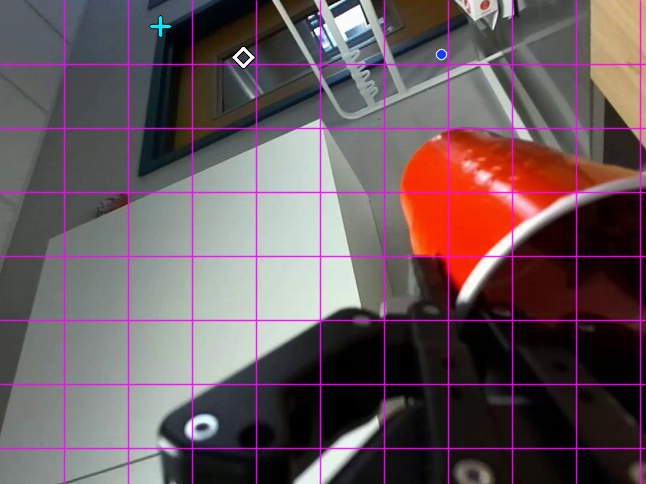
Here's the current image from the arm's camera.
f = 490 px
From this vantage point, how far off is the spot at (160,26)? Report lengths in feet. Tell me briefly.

About 7.2 ft from the camera.

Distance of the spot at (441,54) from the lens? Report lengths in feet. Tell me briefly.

Approximately 5.1 ft.

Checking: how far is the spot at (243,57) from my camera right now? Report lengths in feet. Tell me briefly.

Roughly 6.6 ft from the viewpoint.

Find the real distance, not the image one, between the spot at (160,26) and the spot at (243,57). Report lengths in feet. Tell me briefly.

Somewhere around 1.5 ft.

